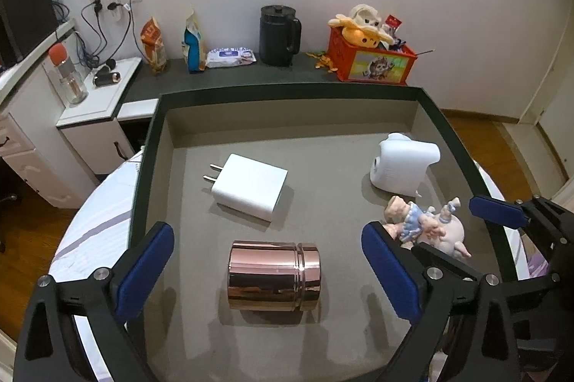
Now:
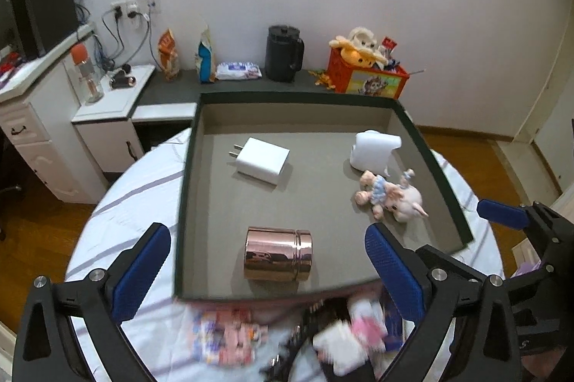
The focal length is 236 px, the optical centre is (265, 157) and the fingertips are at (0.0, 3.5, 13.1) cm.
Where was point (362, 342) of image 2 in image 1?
out of view
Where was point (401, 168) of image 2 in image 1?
[434, 184]
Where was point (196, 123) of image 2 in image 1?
[152, 143]
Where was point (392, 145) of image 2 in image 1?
[428, 158]
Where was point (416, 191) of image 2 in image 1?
[459, 224]
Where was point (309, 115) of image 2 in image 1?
[313, 113]
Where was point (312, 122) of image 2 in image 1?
[317, 122]
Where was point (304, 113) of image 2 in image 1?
[306, 110]
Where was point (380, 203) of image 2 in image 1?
[412, 239]
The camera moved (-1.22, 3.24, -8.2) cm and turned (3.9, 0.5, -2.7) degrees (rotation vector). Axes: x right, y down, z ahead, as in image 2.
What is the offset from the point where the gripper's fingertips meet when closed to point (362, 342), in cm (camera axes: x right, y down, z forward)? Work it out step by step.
Match in image 1: out of view, so can't triangulate
Depth: about 12.6 cm
Right of the camera: about 7.3 cm
Down from the camera: about 14.0 cm
From the fingertips = (right, down, depth) - fingertips = (7.3, 14.0, 12.6) - (0.0, 3.5, 13.1) = (7.3, 10.5, -0.5) cm
Between the fingers? no
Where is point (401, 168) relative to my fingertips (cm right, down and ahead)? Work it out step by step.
Match in image 1: (434, 184)
Lens distortion: too large to triangulate
Depth: about 29.0 cm
Right of the camera: about 19.0 cm
Down from the camera: about 1.6 cm
From the fingertips = (right, down, depth) - fingertips = (19.0, 1.6, 29.0) - (0.0, 3.5, 13.1) = (19.0, -1.9, 15.9) cm
Between the fingers? no
